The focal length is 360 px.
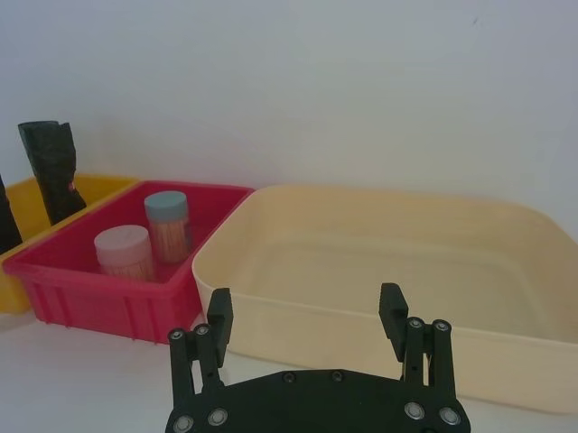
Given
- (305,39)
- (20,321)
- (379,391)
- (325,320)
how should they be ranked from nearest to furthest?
(379,391), (325,320), (20,321), (305,39)

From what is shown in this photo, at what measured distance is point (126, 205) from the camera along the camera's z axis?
18.70 inches

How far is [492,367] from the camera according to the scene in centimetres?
26.0

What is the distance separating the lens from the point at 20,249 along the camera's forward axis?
33.9 cm

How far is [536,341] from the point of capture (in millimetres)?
235

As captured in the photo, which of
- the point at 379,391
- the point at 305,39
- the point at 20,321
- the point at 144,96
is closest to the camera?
the point at 379,391

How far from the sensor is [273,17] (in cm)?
43.1

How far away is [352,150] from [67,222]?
0.358 meters

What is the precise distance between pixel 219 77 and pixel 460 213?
0.370 meters

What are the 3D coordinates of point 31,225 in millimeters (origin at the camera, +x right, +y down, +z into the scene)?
(-379, 12, 512)

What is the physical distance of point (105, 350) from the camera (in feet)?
1.113

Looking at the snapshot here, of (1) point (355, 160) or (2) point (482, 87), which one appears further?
(1) point (355, 160)

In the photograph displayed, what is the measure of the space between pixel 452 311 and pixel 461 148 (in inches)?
8.01

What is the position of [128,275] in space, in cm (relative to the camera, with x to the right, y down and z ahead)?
(-15.5, 5.6, 33.7)

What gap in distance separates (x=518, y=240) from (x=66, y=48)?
26.76 inches

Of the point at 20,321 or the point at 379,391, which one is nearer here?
the point at 379,391

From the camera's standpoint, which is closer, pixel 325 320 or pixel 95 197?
pixel 325 320

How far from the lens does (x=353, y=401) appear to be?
10.2cm

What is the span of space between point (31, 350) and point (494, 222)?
1.754 feet

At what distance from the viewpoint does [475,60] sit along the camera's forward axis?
0.397 meters

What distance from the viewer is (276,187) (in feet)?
1.609

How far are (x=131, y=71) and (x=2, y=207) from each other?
254 millimetres

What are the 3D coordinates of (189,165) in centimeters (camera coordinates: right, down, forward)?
(-16.1, -8.1, 56.2)
